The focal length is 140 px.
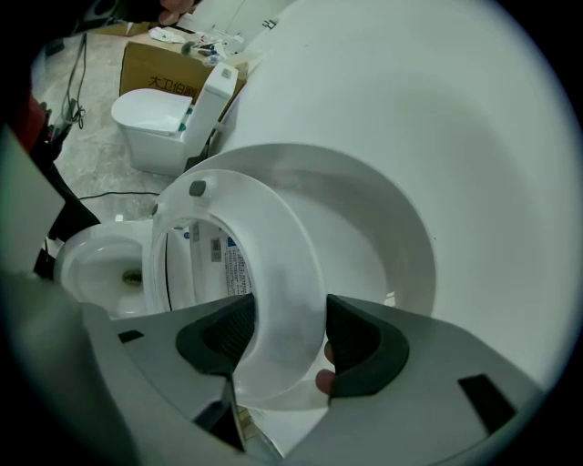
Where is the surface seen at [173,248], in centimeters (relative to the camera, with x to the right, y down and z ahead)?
(-33.4, 5.5, 31.9)

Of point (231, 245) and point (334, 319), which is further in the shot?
point (231, 245)

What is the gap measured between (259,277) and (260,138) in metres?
0.426

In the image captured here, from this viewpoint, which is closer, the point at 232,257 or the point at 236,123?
the point at 232,257

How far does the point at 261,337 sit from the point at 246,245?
0.227 feet

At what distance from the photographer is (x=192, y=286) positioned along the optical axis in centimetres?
30.5

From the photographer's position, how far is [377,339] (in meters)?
0.044

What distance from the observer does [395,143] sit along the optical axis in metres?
0.131

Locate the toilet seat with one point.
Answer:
(272,245)

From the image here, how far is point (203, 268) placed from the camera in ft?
0.793

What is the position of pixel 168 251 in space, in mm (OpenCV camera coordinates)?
(-344, 63, 310)

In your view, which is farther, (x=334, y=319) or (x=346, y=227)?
(x=346, y=227)

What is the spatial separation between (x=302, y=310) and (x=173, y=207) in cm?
16.0

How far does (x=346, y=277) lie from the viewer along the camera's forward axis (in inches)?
5.16

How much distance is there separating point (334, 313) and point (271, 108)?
51.3 cm

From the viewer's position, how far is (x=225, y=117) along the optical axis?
71.3 cm

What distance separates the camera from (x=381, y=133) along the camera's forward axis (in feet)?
0.468

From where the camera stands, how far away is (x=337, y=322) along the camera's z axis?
7.5 cm
